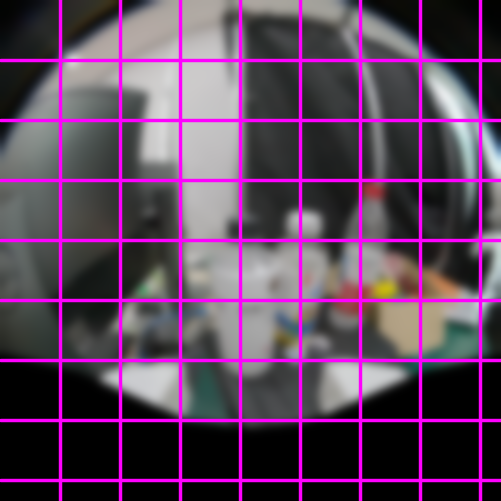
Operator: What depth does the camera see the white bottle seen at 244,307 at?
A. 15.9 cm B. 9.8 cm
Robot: A.
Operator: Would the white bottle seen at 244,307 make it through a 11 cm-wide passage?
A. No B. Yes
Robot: B.
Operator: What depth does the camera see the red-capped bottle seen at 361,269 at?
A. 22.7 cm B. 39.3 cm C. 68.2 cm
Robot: A.
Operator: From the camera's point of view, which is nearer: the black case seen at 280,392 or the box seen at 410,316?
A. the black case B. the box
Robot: A.
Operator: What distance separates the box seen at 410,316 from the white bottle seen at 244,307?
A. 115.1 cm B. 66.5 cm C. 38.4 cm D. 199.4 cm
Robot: C.
